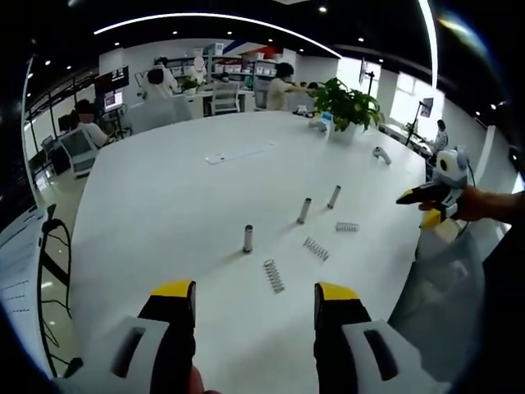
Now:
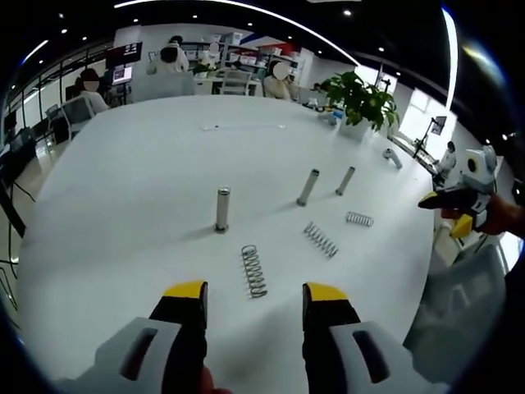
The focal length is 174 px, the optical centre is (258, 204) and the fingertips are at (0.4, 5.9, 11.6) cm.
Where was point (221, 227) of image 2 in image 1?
[248, 250]
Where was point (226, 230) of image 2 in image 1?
[251, 251]
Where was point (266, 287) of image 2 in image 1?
[283, 286]
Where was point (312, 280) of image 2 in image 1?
[321, 280]
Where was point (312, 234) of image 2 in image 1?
[309, 245]
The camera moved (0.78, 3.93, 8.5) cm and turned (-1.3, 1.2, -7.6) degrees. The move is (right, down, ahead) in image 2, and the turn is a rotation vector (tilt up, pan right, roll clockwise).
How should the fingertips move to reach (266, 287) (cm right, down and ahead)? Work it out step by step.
Match in image 1: (283, 286)
Lens distortion: small
Without the rotation = (283, 286) rotated by (1.3, -1.2, 7.6) degrees = (268, 283)
Shift in y = 283 − 287 = -4 px, too small to triangulate
Depth ≈ 15.4 cm
Right of the camera ≈ 0.8 cm
Down from the camera ≈ 8.0 cm
From the fingertips = (right, down, depth) − fingertips = (0.8, 8.0, 15.4) − (0.4, 5.9, 11.6) = (0.4, 2.1, 3.8) cm
Is that point where the fingertips would close? no
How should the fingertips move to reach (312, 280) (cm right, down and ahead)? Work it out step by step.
Match in image 1: (321, 280)
Lens distortion: too large to triangulate
Depth ≈ 16.8 cm
Right of the camera ≈ 5.8 cm
Down from the camera ≈ 8.1 cm
From the fingertips = (right, down, depth) − fingertips = (5.8, 8.1, 16.8) − (0.4, 5.9, 11.6) = (5.4, 2.2, 5.2) cm
Is that point where the fingertips would close? no
